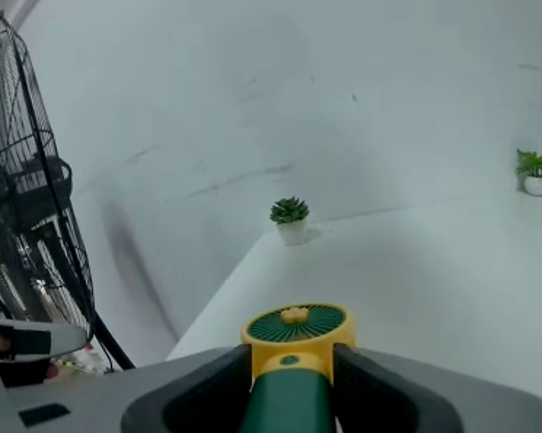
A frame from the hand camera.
the spot at (292, 298) range from camera (mm)	262
the spot at (450, 322) range from camera (mm)	145
the spot at (356, 285) range from camera (mm)	249
the spot at (142, 70) range from camera (mm)	515
the spot at (415, 164) range from camera (mm)	412
the spot at (126, 303) range from camera (mm)	781
the spot at (283, 129) z distance from camera (mm)	470
the spot at (450, 322) / the spot at (356, 285) distance (mm)	118
